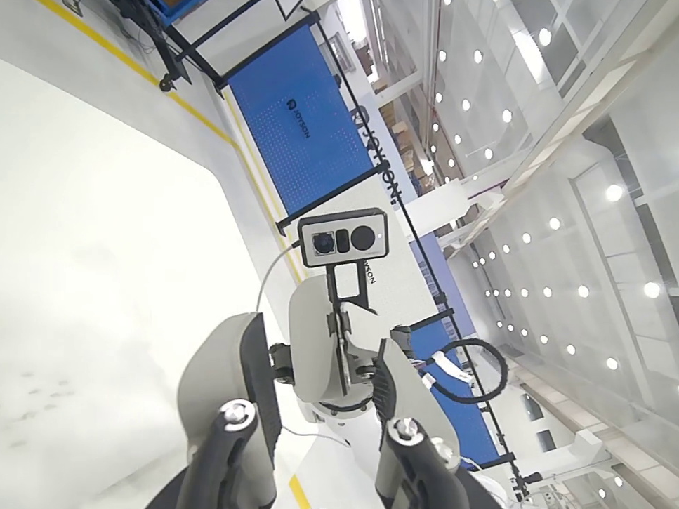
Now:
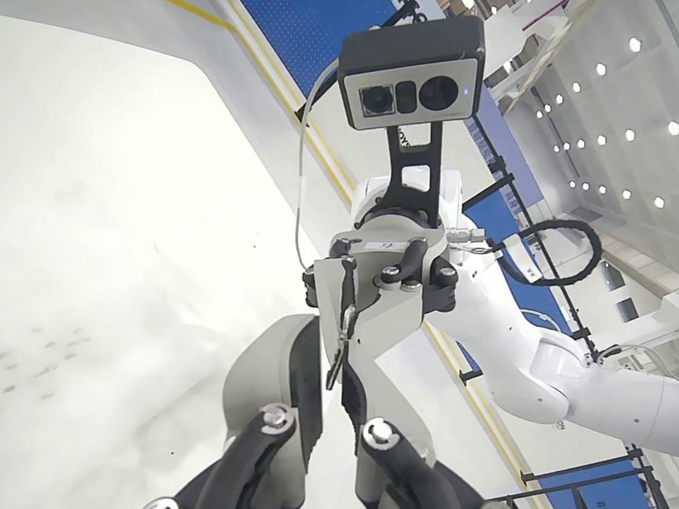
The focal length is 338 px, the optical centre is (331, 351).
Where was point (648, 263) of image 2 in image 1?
[563, 400]
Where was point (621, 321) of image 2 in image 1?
[541, 450]
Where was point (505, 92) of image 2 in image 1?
[449, 242]
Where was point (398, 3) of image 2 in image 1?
[374, 160]
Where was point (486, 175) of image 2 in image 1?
[431, 305]
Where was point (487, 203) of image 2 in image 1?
[430, 329]
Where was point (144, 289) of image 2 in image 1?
[134, 354]
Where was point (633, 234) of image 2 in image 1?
[550, 374]
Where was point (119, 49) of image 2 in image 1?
[156, 148]
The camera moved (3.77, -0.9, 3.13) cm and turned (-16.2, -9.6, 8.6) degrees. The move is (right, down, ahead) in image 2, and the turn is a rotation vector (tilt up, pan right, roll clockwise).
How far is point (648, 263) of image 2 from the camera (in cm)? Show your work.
Match in image 1: (563, 400)
Lens distortion: too large to triangulate
Depth ≈ 511.2 cm
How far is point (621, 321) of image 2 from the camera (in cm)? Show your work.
Match in image 1: (541, 450)
Lens distortion: too large to triangulate
Depth ≈ 518.5 cm
